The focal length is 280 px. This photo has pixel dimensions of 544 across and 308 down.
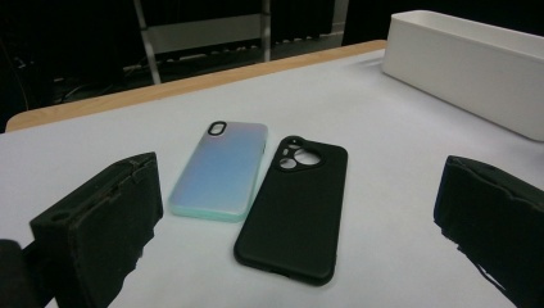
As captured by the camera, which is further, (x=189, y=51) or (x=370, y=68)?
(x=189, y=51)

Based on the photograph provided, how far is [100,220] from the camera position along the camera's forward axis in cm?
6.1

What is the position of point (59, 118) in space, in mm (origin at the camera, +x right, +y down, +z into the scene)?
(-304, -51, 396)

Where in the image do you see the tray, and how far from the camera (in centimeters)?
(468, 60), 37.2 centimeters

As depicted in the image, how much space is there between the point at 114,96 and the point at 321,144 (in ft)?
1.16

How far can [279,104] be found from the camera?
1.333 ft

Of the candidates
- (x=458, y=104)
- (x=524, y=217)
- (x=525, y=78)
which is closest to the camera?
(x=524, y=217)

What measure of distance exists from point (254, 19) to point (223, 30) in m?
0.21

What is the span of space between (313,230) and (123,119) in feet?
0.95

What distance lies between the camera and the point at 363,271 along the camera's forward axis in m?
0.21

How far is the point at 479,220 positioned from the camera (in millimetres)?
73

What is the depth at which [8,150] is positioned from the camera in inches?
12.23

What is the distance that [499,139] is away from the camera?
35.0cm

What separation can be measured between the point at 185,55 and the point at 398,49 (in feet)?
6.33

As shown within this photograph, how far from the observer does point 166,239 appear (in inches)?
8.96

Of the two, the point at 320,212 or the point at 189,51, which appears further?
the point at 189,51

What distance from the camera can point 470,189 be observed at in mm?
75

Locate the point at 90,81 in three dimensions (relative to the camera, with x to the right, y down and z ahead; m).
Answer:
(-1.095, -0.440, 1.668)
